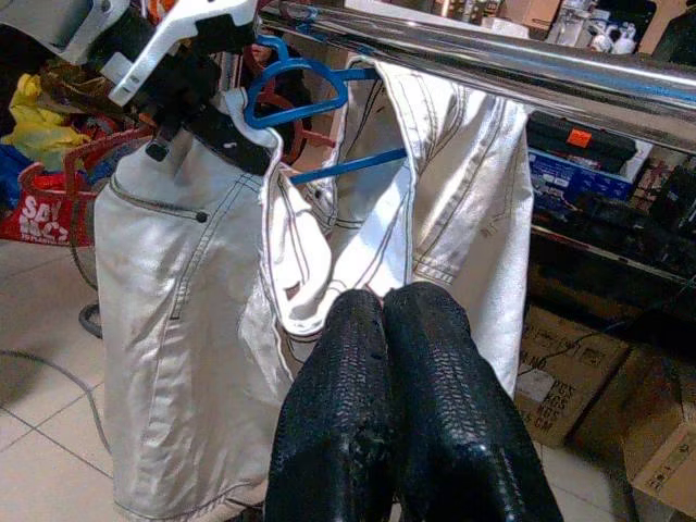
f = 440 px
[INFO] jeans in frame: yes
